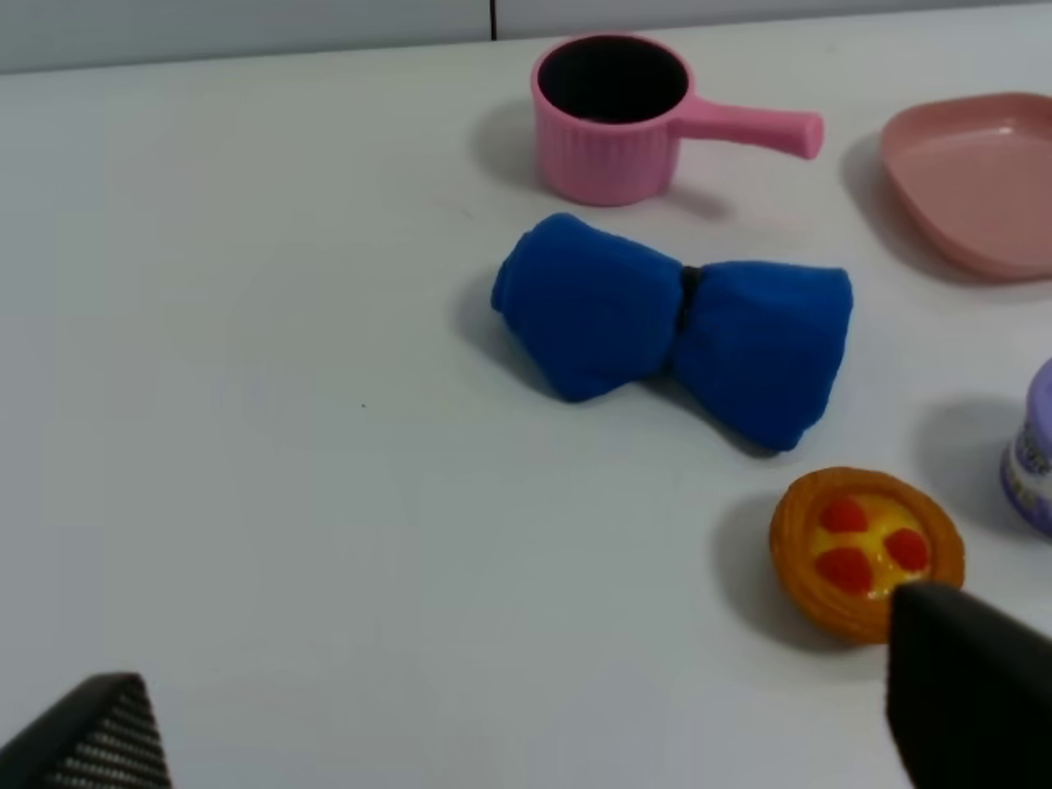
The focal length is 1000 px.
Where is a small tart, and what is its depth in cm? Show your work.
Location: (865, 549)
Edge pixels: (791, 599), (926, 497)
Span in the image = √((926 − 791)² + (599 − 497)²) = 169 px
Actual span ≈ 7.0 cm
Depth = focal length × actual span ÷ span in the image = 1000 × 7.0 ÷ 169 = 41.4 cm
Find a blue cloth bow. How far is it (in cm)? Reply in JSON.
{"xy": [673, 329], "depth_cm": 45.6}
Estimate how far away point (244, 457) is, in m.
0.472
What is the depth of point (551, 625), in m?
0.411
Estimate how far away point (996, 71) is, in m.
0.663
